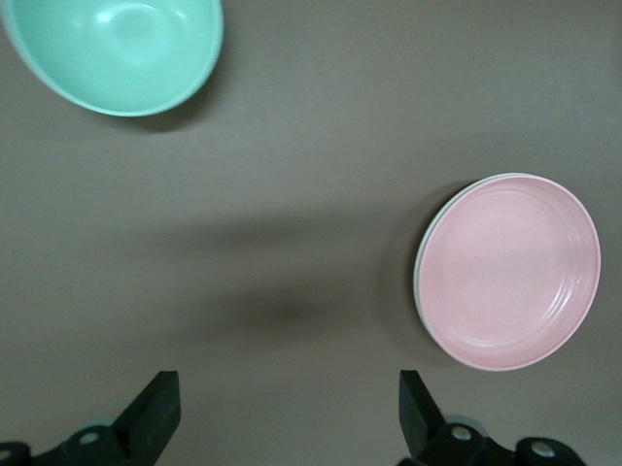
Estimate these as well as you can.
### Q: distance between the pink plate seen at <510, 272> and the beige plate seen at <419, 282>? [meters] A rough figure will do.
0.11

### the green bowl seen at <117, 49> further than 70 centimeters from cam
no

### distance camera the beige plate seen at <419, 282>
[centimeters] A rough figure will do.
36

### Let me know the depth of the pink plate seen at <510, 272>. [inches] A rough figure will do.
15

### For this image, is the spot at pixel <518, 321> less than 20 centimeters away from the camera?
no

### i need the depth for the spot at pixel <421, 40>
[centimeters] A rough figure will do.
34

